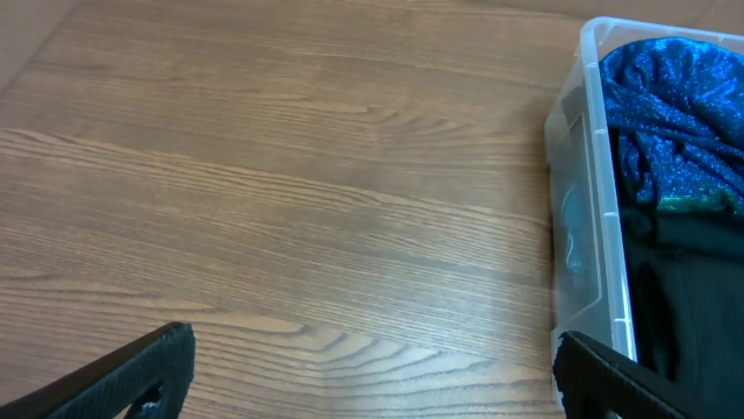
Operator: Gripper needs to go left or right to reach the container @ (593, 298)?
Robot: right
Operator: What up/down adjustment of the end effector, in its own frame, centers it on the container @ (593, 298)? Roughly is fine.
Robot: down: 12 centimeters
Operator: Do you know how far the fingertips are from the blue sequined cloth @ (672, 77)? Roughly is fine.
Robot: 38 centimeters
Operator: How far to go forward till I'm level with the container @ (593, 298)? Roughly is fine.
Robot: 16 centimeters
